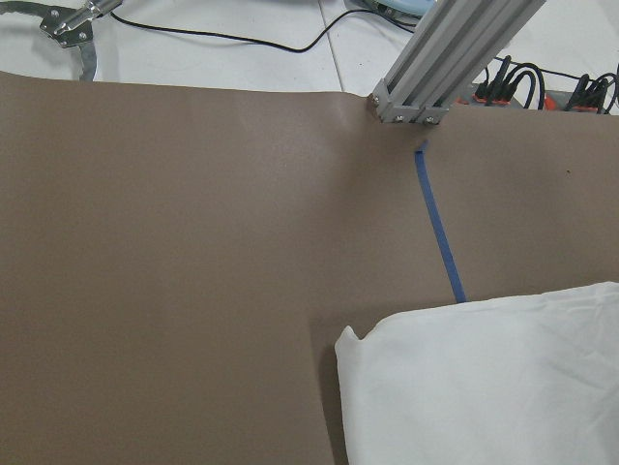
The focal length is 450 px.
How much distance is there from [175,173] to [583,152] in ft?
1.42

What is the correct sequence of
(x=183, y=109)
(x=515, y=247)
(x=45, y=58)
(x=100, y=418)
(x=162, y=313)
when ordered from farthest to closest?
(x=45, y=58), (x=515, y=247), (x=183, y=109), (x=162, y=313), (x=100, y=418)

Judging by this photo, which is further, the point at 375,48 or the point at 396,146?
the point at 375,48

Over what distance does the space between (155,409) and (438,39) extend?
31.2 cm

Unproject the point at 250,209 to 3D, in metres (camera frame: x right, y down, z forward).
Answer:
(-0.044, -0.019, 0.334)

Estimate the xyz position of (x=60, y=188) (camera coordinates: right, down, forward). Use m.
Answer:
(-0.164, -0.031, 0.296)

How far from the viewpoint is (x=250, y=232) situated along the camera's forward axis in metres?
0.33

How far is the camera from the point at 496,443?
31.8cm

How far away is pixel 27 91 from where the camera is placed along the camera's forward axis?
0.32 metres

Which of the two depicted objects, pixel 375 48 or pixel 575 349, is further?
pixel 375 48

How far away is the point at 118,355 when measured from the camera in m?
0.27

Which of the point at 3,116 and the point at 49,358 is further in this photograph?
the point at 3,116

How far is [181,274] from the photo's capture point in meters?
0.30

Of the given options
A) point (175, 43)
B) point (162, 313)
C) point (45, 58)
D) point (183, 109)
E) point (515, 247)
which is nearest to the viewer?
point (162, 313)

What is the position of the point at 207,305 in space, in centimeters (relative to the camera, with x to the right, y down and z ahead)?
(-6.7, 4.6, 29.6)

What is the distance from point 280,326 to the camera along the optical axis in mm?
307

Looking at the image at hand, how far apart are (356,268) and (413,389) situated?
95mm

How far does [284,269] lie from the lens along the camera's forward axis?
32.4 centimetres

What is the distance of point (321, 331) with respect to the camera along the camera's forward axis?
0.32 m

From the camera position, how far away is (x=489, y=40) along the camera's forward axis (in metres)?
0.34

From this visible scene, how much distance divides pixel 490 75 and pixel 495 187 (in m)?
0.27

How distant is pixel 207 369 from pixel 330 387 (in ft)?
0.27

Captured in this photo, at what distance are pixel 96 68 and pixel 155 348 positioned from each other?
32.7 cm
